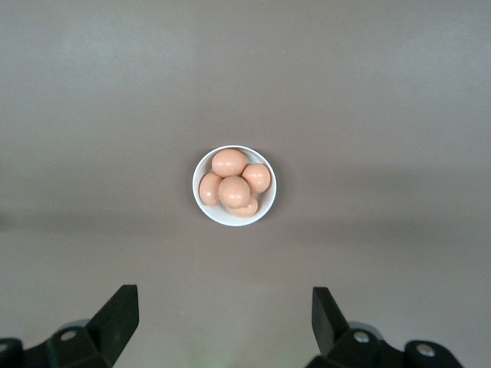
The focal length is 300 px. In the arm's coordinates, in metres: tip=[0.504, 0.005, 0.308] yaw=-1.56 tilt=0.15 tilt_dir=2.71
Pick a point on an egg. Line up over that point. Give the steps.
Egg: pixel (234, 192)
Going straight down, the gripper lands at: (249, 182)
Error right in the picture ≈ -0.019 m
Error up in the picture ≈ -0.008 m
Picture right, in the arm's axes = (cos(yaw), sin(yaw)) = (cos(-1.56), sin(-1.56)) = (0.011, -1.000)
Picture up, in the arm's axes = (-sin(yaw), cos(yaw)) = (1.000, 0.011)
Move = error right × picture right + error up × picture up = -0.019 × (0.011, -1.000) + (-0.008) × (1.000, 0.011) = (-0.008, 0.019) m
Goal = tip + move = (0.504, 0.005) + (-0.008, 0.019) = (0.496, 0.024) m
Distance to move = √((-0.008)² + 0.019²) = 0.021 m
Lined up before moving (within 0.02 m)? 0.021 ≥ 0.02, so no
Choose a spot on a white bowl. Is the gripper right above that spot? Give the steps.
White bowl: pixel (219, 214)
Going straight down, the gripper lands at: (249, 182)
Error right in the picture ≈ -0.046 m
Error up in the picture ≈ -0.052 m
Picture right, in the arm's axes = (cos(yaw), sin(yaw)) = (cos(-1.56), sin(-1.56)) = (0.011, -1.000)
Picture up, in the arm's axes = (-sin(yaw), cos(yaw)) = (1.000, 0.011)
Move = error right × picture right + error up × picture up = -0.046 × (0.011, -1.000) + (-0.052) × (1.000, 0.011) = (-0.053, 0.045) m
Goal = tip + move = (0.504, 0.005) + (-0.053, 0.045) = (0.451, 0.050) m
Distance to move = √((-0.053)² + 0.045²) = 0.070 m
Lined up (within 0.02 m)? 0.070 ≥ 0.02, so no
